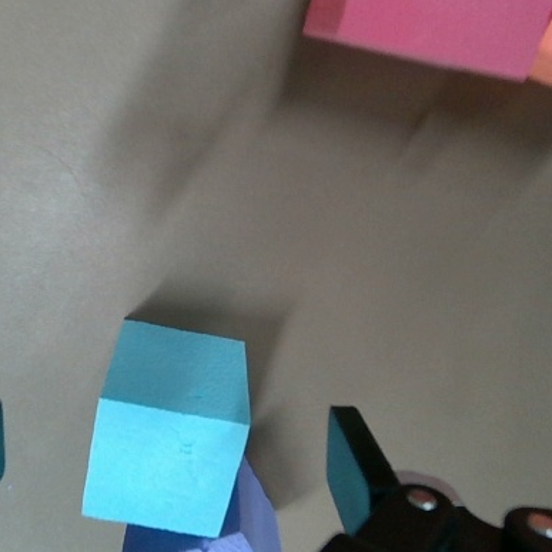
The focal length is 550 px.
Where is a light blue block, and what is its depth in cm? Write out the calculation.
Pixel: (173, 415)
Opposite edges: (152, 528), (189, 332)
Size in the image = √((189 − 152)² + (528 − 332)²) = 199 px
True size ≈ 8.2 cm
Depth = focal length × true size / size in the image = 550 × 8.2 / 199 = 22.7 cm
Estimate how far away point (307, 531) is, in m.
0.305
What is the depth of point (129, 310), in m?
0.260
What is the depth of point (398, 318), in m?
0.259
